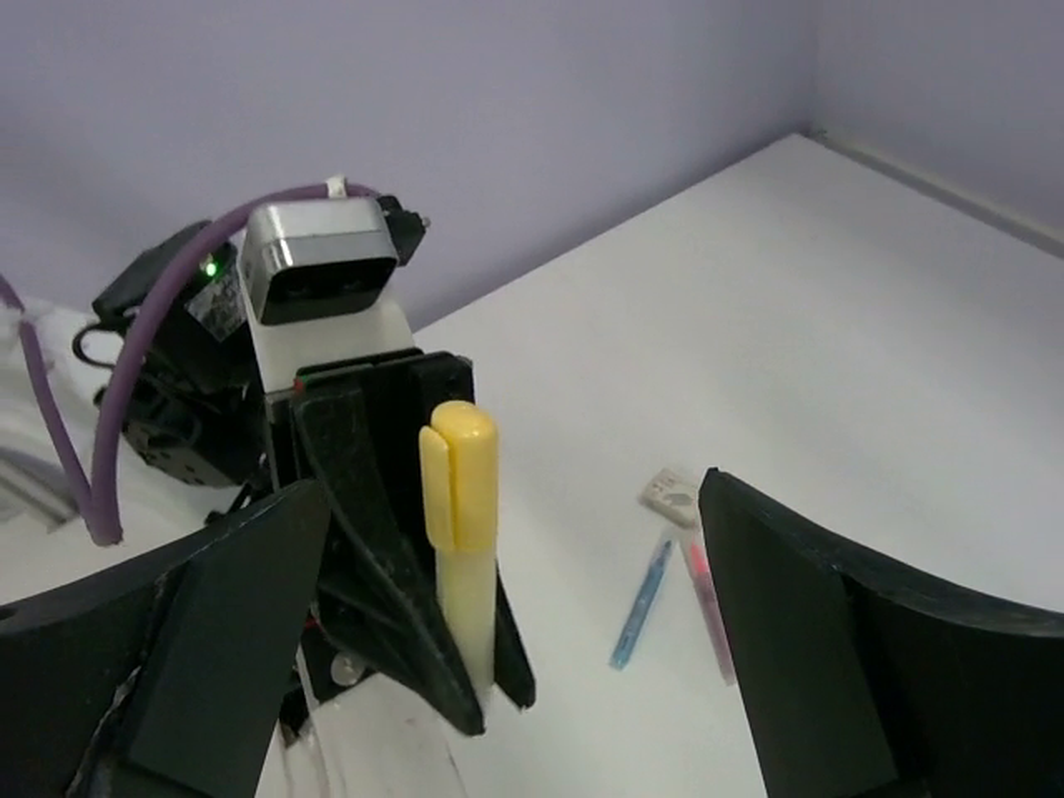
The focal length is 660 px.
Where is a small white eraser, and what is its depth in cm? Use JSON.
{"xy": [667, 494], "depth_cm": 53.7}
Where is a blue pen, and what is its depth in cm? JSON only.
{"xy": [629, 635], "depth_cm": 47.8}
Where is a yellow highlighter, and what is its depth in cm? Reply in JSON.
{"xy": [459, 439], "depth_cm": 17.3}
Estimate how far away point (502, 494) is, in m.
0.594
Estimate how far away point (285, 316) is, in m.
0.219
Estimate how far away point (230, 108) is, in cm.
56.4
